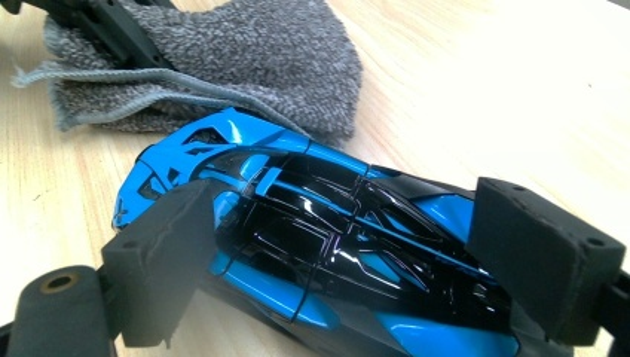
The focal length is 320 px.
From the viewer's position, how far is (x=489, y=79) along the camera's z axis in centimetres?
19.8

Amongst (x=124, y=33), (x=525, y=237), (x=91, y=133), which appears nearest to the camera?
(x=525, y=237)

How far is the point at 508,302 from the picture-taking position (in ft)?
0.254

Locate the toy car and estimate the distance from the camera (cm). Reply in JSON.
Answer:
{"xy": [320, 238], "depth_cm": 8.3}

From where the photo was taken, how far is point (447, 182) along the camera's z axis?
0.148 metres

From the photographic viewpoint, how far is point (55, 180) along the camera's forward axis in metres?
0.143

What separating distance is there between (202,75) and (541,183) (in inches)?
6.37

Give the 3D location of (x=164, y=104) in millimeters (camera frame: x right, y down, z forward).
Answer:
(-68, -33, 146)

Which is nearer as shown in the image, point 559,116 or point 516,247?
point 516,247

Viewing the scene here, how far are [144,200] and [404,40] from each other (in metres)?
0.195

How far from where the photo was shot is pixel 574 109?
7.22 inches

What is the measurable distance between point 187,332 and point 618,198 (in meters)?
0.189

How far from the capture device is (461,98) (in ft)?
0.609

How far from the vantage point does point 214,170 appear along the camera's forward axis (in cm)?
10.5

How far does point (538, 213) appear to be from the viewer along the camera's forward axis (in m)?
0.067

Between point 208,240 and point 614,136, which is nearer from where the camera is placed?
point 208,240

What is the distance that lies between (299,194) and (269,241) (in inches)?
0.59

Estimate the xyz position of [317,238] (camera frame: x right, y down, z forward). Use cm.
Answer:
(0.1, 1.6, 8.3)
